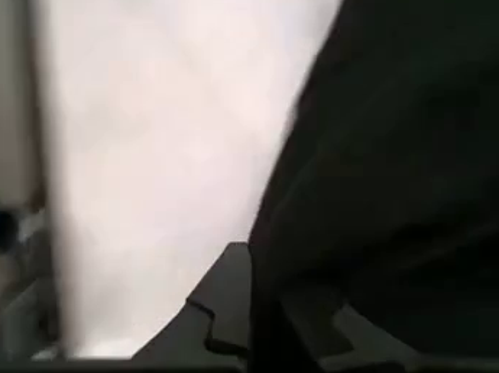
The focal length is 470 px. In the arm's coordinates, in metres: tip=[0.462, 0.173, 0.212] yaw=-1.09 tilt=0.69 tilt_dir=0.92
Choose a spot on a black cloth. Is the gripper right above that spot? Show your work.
Black cloth: pixel (281, 262)
Where the gripper would land: (332, 290)
Error right in the image ≈ 0.010 m, after correcting for the viewing angle (in raw pixels, the point is left of the landing spot)
Error up in the image ≈ -0.001 m
Image right, in the arm's axes = (cos(yaw), sin(yaw)) = (cos(-1.09), sin(-1.09)) = (0.462, -0.887)
Image up, in the arm's axes = (-sin(yaw), cos(yaw)) = (0.887, 0.462)
Move = error right × image right + error up × image up = 0.010 × (0.462, -0.887) + (-0.001) × (0.887, 0.462) = (0.004, -0.009) m
Target = tip + move = (0.462, 0.173) + (0.004, -0.009) = (0.466, 0.164) m
Length of the move = √(0.004² + (-0.009)²) = 0.010 m
Lined up (within 0.02 m)? 0.010 < 0.02, so yes
